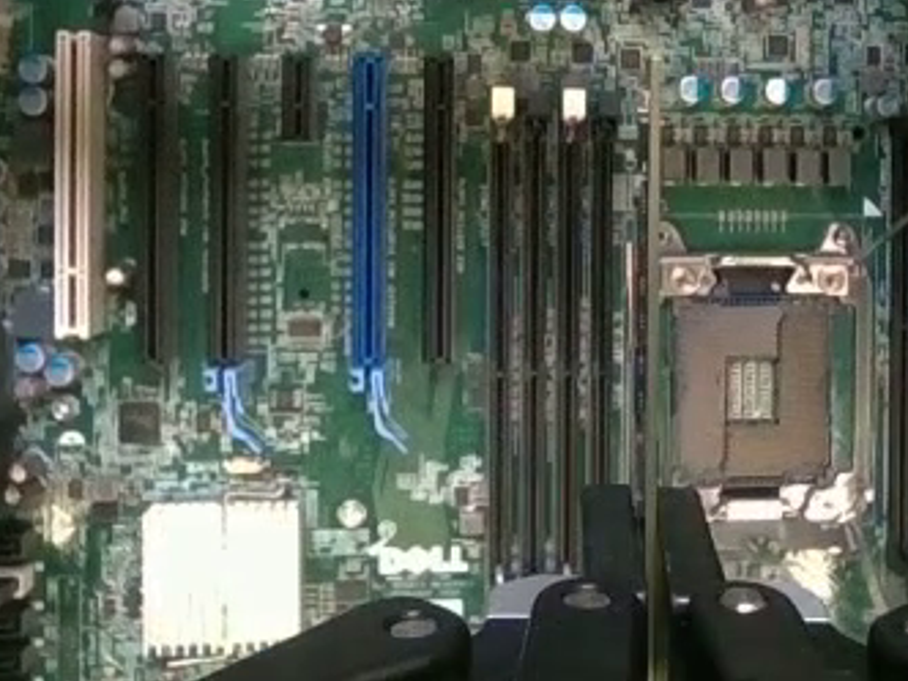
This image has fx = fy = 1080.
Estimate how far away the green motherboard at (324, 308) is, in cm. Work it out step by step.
Real size ≈ 26.0 cm
Opposite edges: (6, 327), (886, 277)
Size in the image = √((886 − 6)² + (327 − 277)²) = 881 px
Depth = focal length × real size ÷ size in the image = 1080 × 26.0 ÷ 881 = 31.9 cm
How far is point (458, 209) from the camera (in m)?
0.322
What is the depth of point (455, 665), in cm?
9.8
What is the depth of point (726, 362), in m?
0.328
